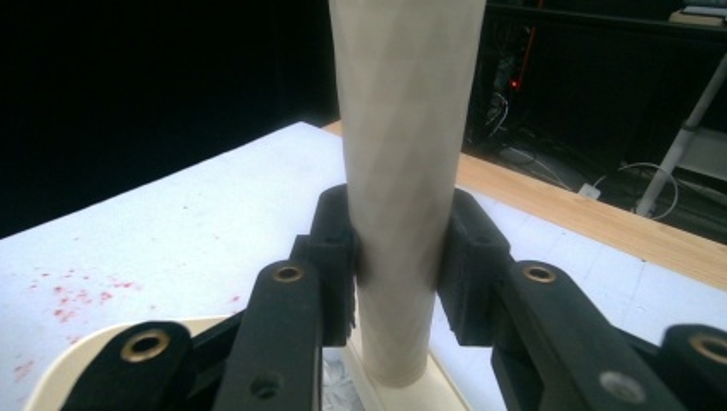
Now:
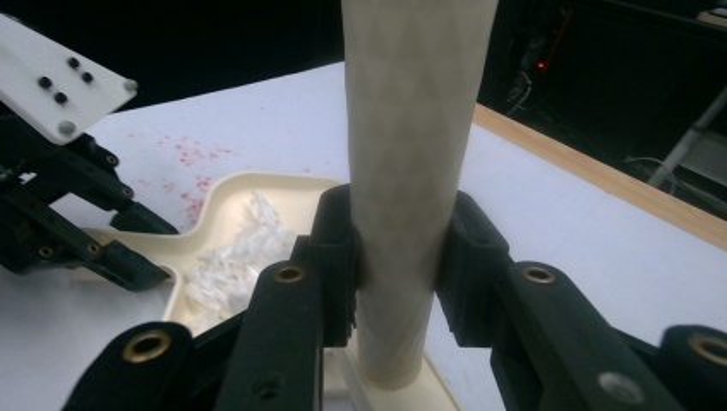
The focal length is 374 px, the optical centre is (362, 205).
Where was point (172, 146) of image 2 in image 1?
[48, 289]
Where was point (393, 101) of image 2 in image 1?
moved
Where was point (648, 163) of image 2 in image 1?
[645, 168]
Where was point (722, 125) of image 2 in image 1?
[715, 121]
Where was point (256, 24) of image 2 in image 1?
[210, 87]
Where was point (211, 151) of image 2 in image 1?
[104, 288]
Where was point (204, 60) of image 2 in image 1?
[158, 133]
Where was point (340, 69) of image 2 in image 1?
[288, 135]
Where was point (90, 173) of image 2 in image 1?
out of view
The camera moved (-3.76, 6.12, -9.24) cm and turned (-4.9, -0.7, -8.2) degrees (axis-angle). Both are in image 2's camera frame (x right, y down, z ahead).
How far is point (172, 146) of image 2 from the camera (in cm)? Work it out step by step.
Same point in image 1: (48, 289)
Lens distortion: small
Corrected for the turn = (48, 289) rotated by (4.9, 0.7, 8.2) degrees = (53, 211)
Parallax in x = 53 - 172 = -119 px
Pixels from centre = 53 - 362 = -309 px
Depth = (focal length * move right - pixels from centre * move ahead) / parallax = (374 * (-3.76) - (-309) * (-9.24)) / (-119) = (-1406.24 - 2855.16) / (-119) = -4261.4 / (-119) = 35.8 cm
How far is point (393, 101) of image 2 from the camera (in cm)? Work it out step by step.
Same point in image 1: it moved, so can't triangulate
Estimated depth ~ 6.2 cm
